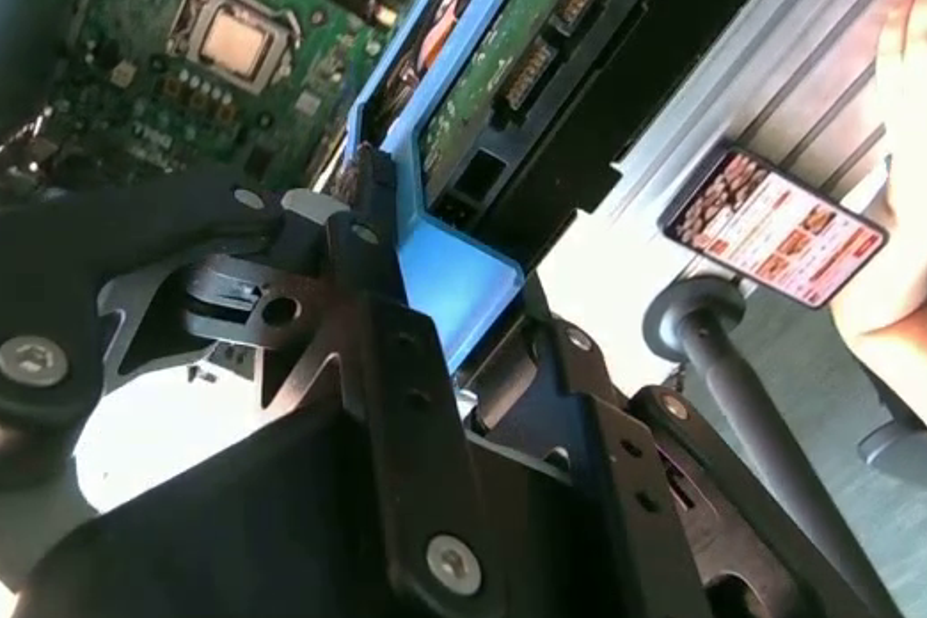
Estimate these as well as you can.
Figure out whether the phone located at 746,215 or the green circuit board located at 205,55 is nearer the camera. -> green circuit board
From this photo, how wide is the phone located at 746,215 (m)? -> 0.076
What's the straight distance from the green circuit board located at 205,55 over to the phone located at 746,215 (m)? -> 0.386
